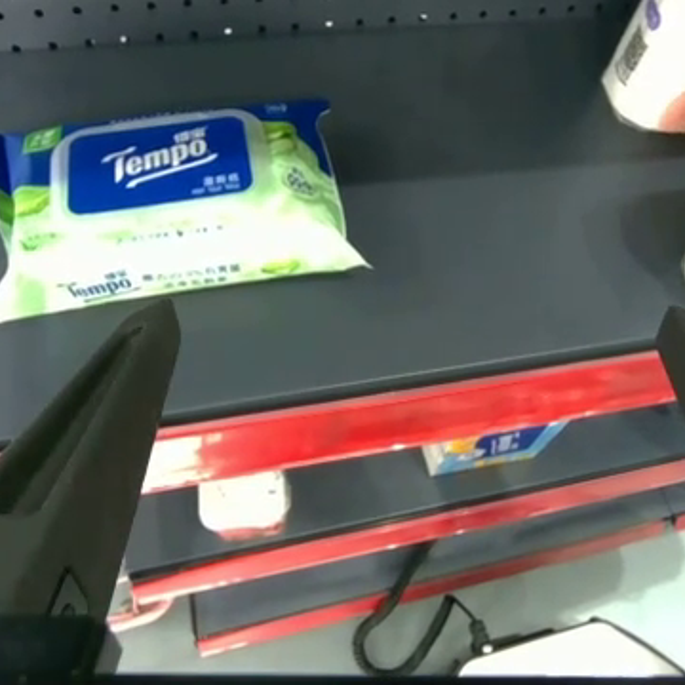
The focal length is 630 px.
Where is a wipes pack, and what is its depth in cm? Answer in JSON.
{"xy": [168, 202], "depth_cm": 30.8}
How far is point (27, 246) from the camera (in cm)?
30.1
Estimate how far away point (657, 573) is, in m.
1.28
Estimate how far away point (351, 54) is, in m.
0.45
